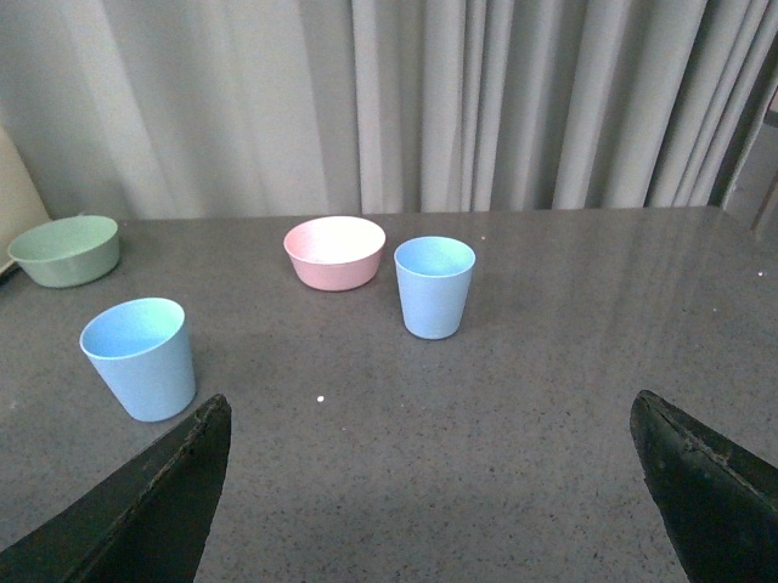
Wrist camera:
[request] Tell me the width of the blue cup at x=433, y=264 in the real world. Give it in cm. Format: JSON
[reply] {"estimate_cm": 7}
